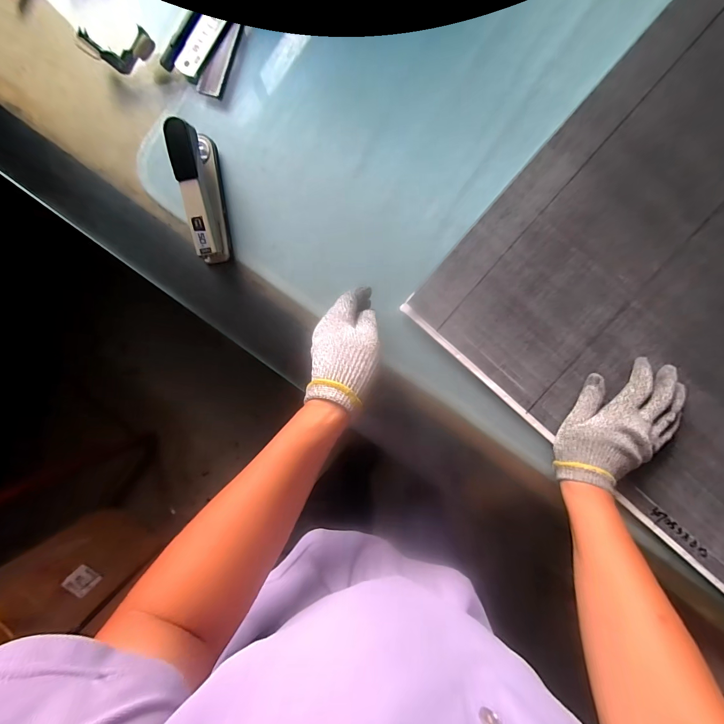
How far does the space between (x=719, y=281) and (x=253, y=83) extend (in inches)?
24.16

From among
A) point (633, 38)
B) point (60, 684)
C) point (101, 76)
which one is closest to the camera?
point (60, 684)

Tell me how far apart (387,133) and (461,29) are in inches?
5.94

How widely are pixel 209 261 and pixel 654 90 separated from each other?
1.852ft

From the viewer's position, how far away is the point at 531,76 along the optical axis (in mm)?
408

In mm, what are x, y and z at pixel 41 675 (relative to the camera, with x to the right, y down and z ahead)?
(-159, 155, 169)

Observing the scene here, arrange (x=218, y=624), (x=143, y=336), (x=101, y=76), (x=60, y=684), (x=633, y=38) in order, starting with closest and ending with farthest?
(x=60, y=684)
(x=218, y=624)
(x=633, y=38)
(x=101, y=76)
(x=143, y=336)

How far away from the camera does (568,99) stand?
1.314 ft

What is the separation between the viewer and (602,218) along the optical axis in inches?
15.75

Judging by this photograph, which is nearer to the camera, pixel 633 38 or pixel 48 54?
pixel 633 38

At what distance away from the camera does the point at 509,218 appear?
1.350ft

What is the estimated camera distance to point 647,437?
37.2 cm

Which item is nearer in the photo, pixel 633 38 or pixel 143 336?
pixel 633 38

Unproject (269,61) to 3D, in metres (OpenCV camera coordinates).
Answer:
(-0.116, -0.378, 0.429)

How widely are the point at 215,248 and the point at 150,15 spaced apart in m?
0.36

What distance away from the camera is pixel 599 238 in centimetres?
40.1

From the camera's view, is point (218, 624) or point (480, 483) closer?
point (218, 624)

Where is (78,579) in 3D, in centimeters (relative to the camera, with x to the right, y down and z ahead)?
(-87.5, 67.2, 105.2)

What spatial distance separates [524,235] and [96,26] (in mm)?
614

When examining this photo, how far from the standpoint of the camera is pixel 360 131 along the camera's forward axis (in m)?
0.42

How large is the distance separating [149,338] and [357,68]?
1403 millimetres

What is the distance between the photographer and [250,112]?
1.421 feet

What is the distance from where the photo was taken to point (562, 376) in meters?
0.41
